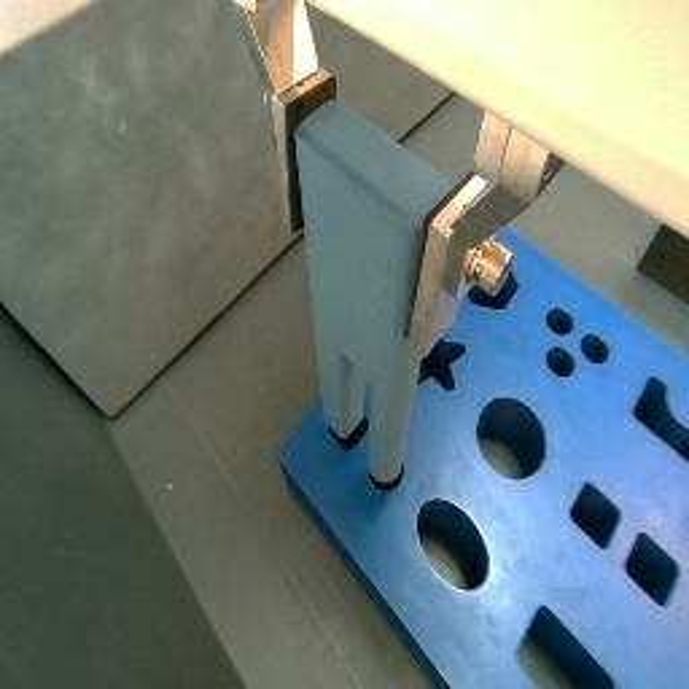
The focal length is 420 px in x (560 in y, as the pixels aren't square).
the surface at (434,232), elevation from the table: 8.5 inches.
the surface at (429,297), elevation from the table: 7.8 inches.
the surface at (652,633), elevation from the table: 1.9 inches.
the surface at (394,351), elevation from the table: 6.7 inches.
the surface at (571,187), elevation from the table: 0.0 inches.
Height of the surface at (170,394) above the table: 0.0 inches.
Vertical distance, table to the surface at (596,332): 1.9 inches.
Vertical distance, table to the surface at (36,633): 4.7 inches.
